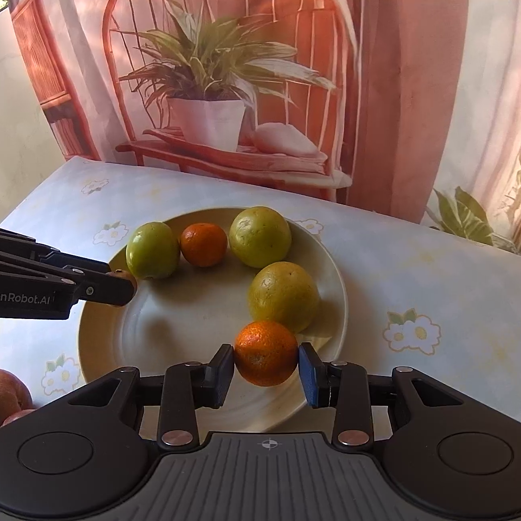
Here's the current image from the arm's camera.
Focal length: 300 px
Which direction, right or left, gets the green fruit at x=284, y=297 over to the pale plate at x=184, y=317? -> left
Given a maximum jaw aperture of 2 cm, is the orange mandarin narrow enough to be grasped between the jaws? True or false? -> false
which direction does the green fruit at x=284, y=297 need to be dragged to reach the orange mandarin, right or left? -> left
